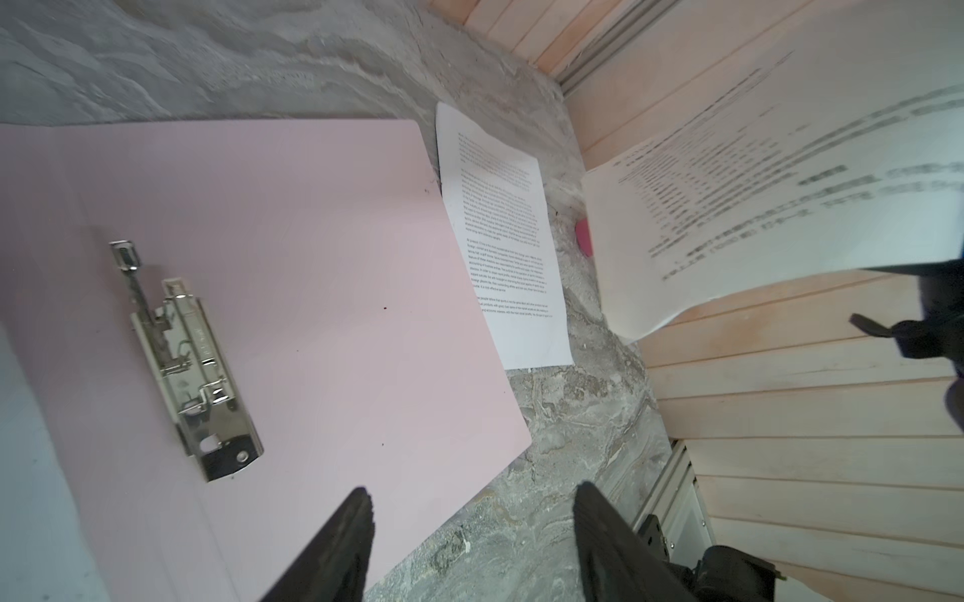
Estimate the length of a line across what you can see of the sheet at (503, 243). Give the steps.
Real span ≈ 30.3 cm
Edges: (479, 126), (529, 367)
Span in the image = √((529 − 479)² + (367 − 126)²) = 246 px
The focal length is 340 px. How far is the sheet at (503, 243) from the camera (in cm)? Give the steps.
Distance from the camera = focal length × real span ÷ span in the image = 340 × 30.3 ÷ 246 = 41.9 cm
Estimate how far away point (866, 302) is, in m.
0.488
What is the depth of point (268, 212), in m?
0.244
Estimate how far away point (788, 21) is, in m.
0.495
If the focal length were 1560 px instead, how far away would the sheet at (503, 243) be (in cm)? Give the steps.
Distance from the camera = focal length × real span ÷ span in the image = 1560 × 30.3 ÷ 246 = 192.1 cm
